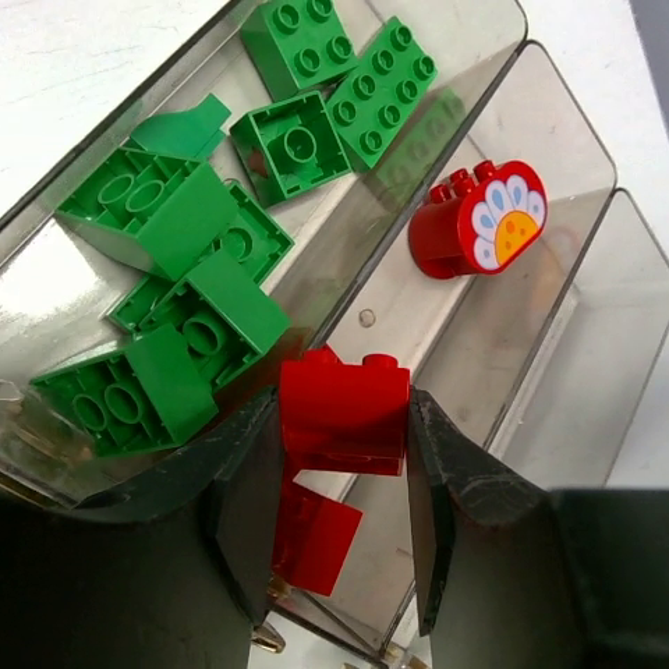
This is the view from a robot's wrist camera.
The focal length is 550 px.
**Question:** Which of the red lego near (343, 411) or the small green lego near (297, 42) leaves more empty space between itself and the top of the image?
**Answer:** the red lego

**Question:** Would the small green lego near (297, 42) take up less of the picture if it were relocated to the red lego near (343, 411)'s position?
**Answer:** no

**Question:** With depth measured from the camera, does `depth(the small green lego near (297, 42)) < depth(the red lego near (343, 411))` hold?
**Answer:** no

